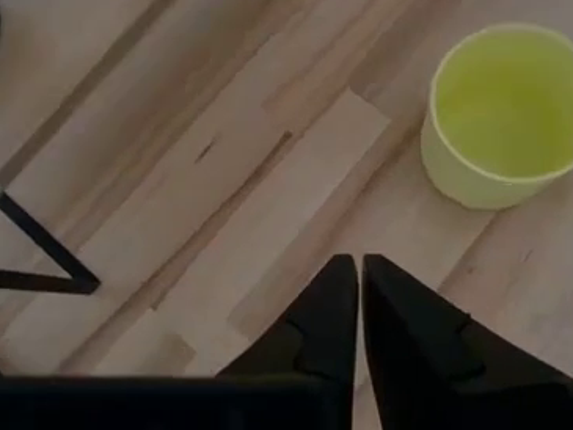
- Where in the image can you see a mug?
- (514, 113)
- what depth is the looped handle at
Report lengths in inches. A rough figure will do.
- I don't see the looped handle anywhere in the frame.
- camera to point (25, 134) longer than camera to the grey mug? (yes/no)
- I don't see a grey mug.
